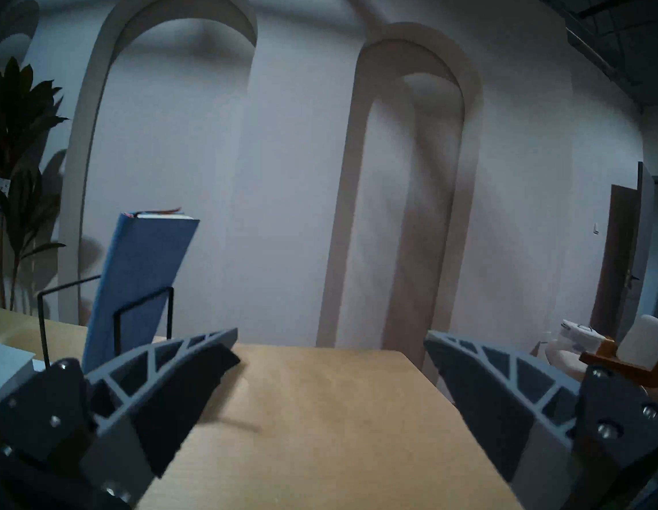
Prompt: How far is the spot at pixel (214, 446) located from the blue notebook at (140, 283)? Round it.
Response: 0.2 m

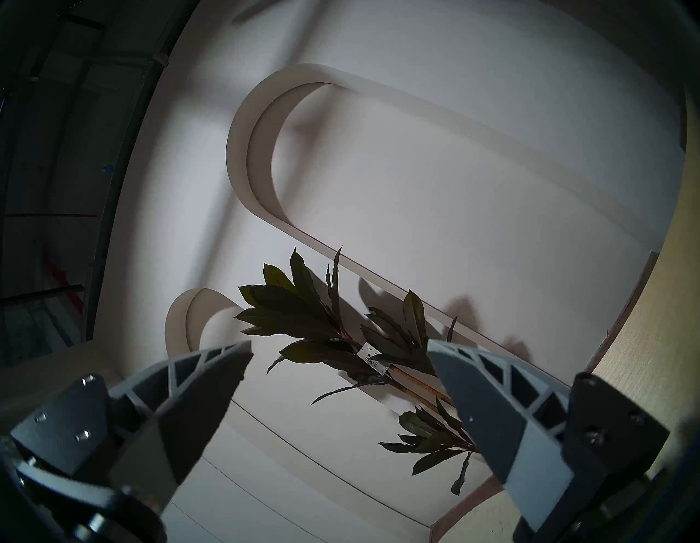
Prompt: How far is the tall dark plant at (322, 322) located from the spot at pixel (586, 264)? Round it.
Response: 1.2 m

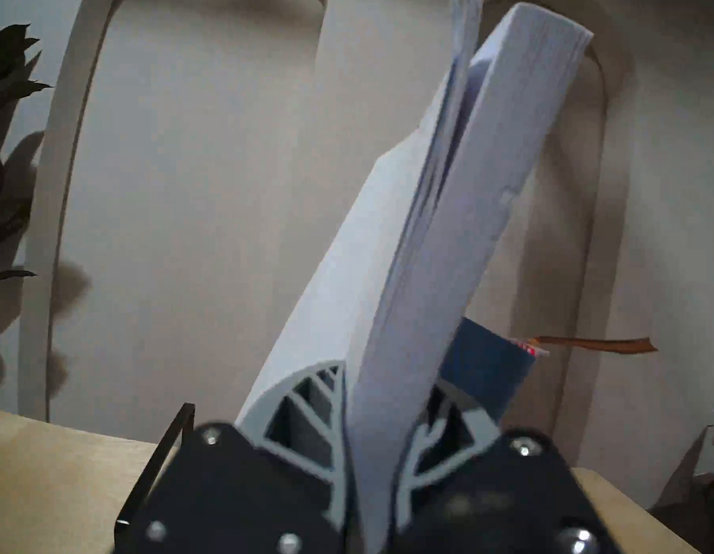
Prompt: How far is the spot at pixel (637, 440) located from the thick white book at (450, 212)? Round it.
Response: 2.0 m

